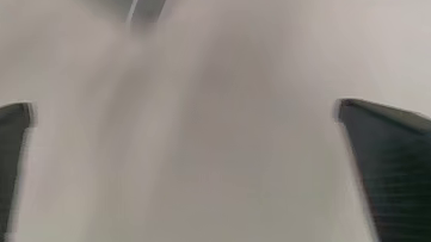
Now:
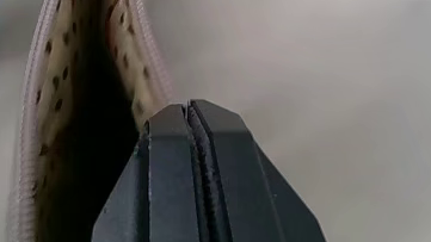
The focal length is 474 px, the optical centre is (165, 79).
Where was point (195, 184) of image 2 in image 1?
on the gripper
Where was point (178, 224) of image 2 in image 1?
on the gripper
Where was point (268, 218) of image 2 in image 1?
on the gripper
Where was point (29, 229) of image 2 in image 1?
moved
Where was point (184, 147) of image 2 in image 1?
on the gripper
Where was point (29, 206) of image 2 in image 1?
moved
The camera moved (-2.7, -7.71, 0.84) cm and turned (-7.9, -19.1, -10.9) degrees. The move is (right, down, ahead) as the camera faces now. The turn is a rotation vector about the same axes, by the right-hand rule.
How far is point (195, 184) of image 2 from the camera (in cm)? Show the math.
Same point in image 1: it moves with the camera, so can't triangulate
Estimated depth ≈ 6.8 cm
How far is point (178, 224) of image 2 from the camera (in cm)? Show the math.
Same point in image 1: it moves with the camera, so can't triangulate
Estimated depth ≈ 6.0 cm
